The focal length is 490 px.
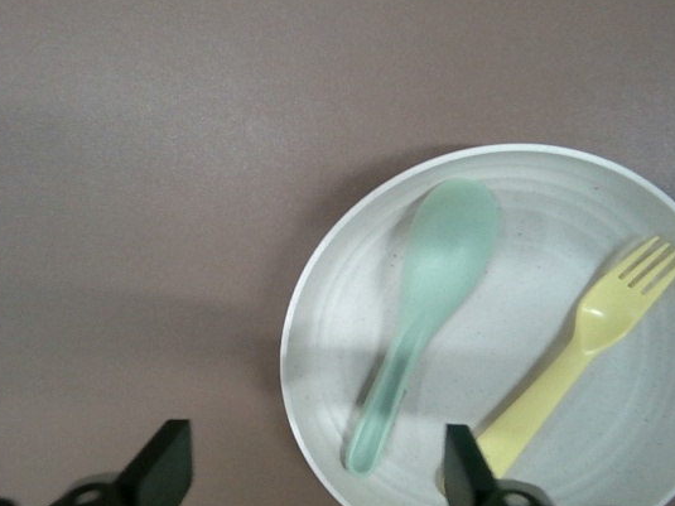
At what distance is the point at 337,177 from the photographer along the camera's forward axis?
0.744 ft

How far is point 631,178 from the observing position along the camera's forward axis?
19.8 cm

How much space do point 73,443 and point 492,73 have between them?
27.9 centimetres

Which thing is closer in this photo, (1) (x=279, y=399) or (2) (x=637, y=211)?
(2) (x=637, y=211)

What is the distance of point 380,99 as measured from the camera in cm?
22.0

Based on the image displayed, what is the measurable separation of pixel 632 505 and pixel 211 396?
0.21 meters

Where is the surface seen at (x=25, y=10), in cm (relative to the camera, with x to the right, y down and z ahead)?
(-13.8, -10.7, 22.3)

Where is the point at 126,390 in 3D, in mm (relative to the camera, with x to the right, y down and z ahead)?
(-109, 71, 251)

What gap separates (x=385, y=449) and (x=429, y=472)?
26mm

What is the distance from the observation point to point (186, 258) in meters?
0.24

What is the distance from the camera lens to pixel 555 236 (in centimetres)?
22.4

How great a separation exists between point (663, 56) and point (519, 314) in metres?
0.13

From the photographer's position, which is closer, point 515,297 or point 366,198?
point 366,198

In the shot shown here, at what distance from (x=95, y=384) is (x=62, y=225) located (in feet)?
0.27

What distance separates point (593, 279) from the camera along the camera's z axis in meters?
0.23

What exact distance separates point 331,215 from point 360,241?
0.02 m

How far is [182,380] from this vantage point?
0.25 m

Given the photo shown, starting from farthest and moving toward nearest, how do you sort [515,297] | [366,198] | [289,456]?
[289,456], [515,297], [366,198]

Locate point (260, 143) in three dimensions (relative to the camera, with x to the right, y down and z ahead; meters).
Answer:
(-0.035, -0.050, 0.226)

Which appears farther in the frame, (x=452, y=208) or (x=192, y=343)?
(x=192, y=343)

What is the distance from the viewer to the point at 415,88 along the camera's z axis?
0.716 ft

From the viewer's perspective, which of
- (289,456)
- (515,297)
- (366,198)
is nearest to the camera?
(366,198)

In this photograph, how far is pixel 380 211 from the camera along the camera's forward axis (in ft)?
0.72
